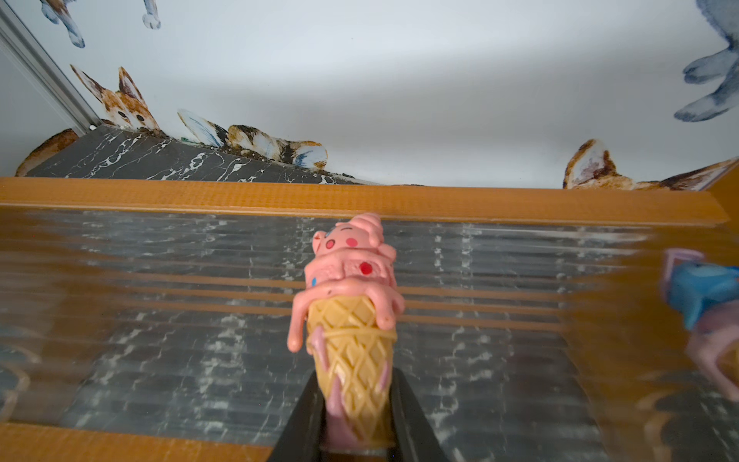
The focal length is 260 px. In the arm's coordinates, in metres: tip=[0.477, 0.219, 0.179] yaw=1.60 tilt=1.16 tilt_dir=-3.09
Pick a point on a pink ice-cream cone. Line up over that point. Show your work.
Pink ice-cream cone: pixel (352, 319)
Spot straight below the gripper: (360, 381)
Error right in the image ≈ -0.002 m
Error up in the image ≈ 0.009 m
Image right, in the arm's axes = (cos(yaw), sin(yaw)) = (cos(1.60), sin(1.60)) = (-0.029, 1.000)
Image up, in the arm's axes = (-sin(yaw), cos(yaw)) = (-1.000, -0.029)
Move = error right × image right + error up × image up = -0.002 × (-0.029, 1.000) + 0.009 × (-1.000, -0.029) = (-0.009, -0.002) m
Goal = tip + move = (0.477, 0.219) + (-0.009, -0.002) = (0.468, 0.217) m
Distance to move = √((-0.009)² + (-0.002)²) = 0.009 m
Lined up already (within 0.02 m)? 0.009 < 0.02, so yes
